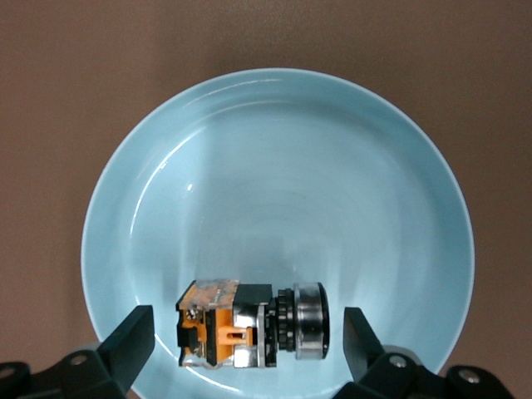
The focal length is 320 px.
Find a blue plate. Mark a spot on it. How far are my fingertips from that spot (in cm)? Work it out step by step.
Where the fingertips would meet: at (248, 324), depth ≈ 16.4 cm
Blue plate: at (274, 166), depth ≈ 16.1 cm
Forward = object depth - fingertip depth = 16.1 - 16.4 = -0.3 cm
Right of the fingertips ≈ 1.3 cm
Down from the fingertips ≈ -8.0 cm
Total distance = √(forward² + right² + down²) = √((-0.3)² + 1.3² + (-8.0)²) = 8.1 cm
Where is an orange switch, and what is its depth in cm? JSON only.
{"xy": [248, 323], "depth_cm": 13.3}
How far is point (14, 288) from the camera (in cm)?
17.6
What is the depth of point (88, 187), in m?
0.171
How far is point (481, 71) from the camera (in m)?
0.162
